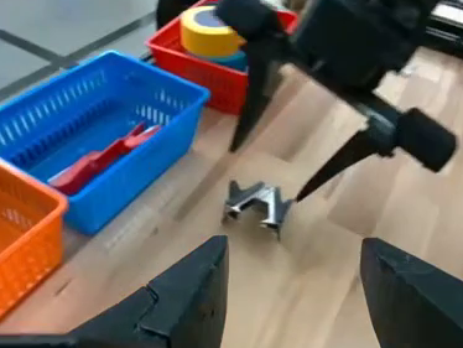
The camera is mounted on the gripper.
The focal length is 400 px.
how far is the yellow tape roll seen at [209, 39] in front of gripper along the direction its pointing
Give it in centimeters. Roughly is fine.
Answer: 30 cm
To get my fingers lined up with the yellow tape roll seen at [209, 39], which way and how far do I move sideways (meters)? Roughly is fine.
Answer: left 0.06 m
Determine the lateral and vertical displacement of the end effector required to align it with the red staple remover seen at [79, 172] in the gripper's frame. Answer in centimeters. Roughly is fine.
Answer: left 15 cm, then down 4 cm
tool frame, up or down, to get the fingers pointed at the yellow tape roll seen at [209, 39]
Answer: up
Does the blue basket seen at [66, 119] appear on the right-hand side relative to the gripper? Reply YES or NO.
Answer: NO
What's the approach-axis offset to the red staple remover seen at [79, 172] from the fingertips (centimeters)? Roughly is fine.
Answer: 20 cm
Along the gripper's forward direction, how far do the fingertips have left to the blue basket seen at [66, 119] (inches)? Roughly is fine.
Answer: 10 in
